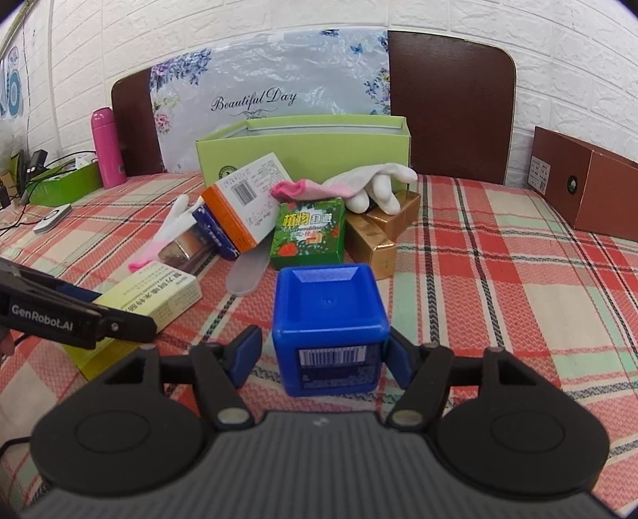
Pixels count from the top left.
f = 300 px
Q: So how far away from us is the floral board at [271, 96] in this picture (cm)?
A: Somewhere near 44.7 centimetres.
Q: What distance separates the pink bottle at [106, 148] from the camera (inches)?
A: Its depth is about 20.1 inches.
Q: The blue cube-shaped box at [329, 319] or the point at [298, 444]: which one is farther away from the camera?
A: The blue cube-shaped box at [329, 319] is further.
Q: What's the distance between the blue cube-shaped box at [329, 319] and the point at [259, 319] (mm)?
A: approx 104 millimetres
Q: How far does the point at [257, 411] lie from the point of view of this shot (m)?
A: That's 0.145 metres.
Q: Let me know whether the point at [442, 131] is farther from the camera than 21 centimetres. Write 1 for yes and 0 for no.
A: 1
